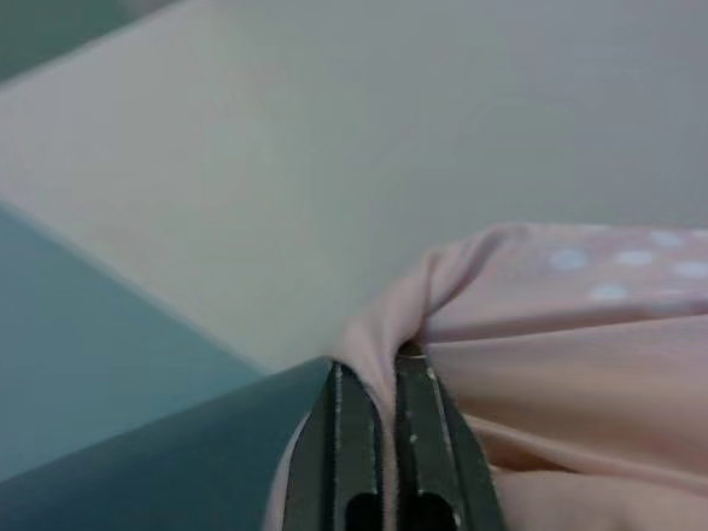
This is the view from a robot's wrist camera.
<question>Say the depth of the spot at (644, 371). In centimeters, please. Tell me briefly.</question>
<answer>The camera sees the spot at (644, 371) at a depth of 9.6 centimeters.</answer>
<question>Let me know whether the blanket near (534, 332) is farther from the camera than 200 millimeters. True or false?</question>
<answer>False.</answer>
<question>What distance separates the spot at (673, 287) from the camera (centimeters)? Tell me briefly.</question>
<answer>In this image, the depth of the spot at (673, 287) is roughly 10.9 centimeters.</answer>
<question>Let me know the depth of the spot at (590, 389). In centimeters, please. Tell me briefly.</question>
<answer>From where the picture was taken, the spot at (590, 389) is about 9.5 centimeters away.</answer>
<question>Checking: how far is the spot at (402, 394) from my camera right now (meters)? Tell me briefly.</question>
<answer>The spot at (402, 394) is at a depth of 0.088 meters.</answer>
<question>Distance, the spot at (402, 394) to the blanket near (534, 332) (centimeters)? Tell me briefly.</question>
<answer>Measured point to point, the spot at (402, 394) and the blanket near (534, 332) are 3.6 centimeters apart.</answer>
